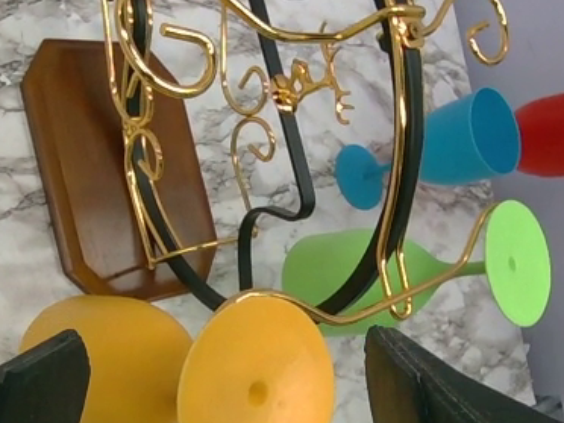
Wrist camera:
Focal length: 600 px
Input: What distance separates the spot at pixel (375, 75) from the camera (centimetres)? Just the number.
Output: 73.1
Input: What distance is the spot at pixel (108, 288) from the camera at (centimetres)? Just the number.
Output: 44.0
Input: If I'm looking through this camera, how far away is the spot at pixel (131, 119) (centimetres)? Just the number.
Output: 45.1
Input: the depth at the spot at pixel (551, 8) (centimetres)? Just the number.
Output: 82.9
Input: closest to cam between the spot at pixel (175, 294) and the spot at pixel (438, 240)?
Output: spot at pixel (175, 294)
